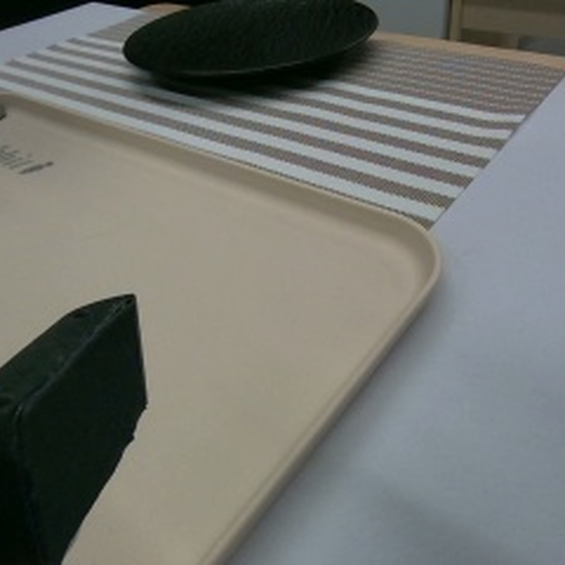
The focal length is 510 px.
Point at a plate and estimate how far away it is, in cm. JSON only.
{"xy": [234, 38], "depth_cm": 44.6}
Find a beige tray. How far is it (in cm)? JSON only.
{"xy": [278, 276], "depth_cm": 21.8}
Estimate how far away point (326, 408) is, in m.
0.16
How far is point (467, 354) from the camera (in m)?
0.18
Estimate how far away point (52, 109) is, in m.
0.35
